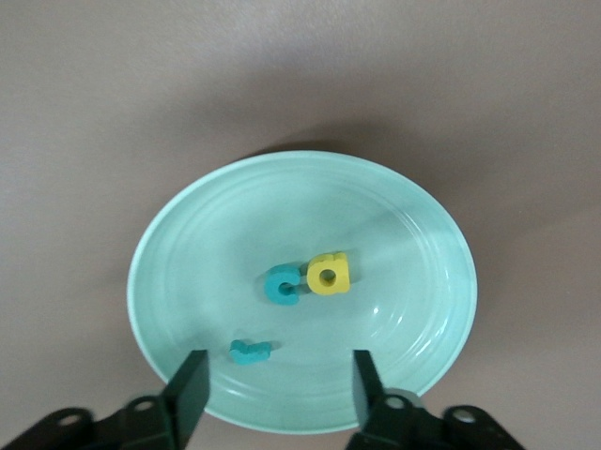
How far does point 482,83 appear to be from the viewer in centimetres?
18.1

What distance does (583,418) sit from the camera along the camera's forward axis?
0.946ft

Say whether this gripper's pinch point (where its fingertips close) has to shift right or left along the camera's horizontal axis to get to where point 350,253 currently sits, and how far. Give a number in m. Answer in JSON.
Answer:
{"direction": "right", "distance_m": 0.038}

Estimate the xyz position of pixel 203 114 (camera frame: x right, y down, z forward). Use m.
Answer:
(-0.051, -0.058, 0.185)

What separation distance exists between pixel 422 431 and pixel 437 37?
0.168 m

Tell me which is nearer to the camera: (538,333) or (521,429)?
(538,333)

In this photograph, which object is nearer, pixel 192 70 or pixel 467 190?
pixel 192 70

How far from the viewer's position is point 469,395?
275 millimetres

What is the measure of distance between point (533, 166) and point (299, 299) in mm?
155

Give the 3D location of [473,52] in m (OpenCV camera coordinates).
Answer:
(0.083, -0.086, 0.175)

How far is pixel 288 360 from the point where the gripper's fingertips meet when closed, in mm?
89

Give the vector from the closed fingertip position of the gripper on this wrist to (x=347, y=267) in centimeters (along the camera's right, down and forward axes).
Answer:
(3.6, -4.0, 4.8)

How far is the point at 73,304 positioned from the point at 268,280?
13.0 centimetres

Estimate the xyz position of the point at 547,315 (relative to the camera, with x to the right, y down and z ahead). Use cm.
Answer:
(16.6, 5.9, 24.5)

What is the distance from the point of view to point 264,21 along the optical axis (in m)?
0.168

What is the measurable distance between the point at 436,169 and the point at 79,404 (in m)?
0.300

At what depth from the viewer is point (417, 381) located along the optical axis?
0.239 metres

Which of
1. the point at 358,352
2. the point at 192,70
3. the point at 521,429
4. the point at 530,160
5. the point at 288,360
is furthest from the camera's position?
the point at 521,429

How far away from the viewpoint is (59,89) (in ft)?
0.584

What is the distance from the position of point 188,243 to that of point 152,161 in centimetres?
4.8

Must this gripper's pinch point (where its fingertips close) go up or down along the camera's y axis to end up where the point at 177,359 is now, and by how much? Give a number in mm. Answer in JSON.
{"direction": "down", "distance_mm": 20}

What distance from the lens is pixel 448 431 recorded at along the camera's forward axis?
4.10 inches

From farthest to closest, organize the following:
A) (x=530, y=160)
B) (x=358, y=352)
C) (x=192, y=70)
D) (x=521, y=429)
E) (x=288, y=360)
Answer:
(x=521, y=429) > (x=288, y=360) > (x=530, y=160) > (x=192, y=70) > (x=358, y=352)

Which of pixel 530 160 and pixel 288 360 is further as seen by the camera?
pixel 288 360

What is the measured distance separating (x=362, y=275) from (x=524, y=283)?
0.108 meters

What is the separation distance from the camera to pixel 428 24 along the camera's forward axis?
0.170 m

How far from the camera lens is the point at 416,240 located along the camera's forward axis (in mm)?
205
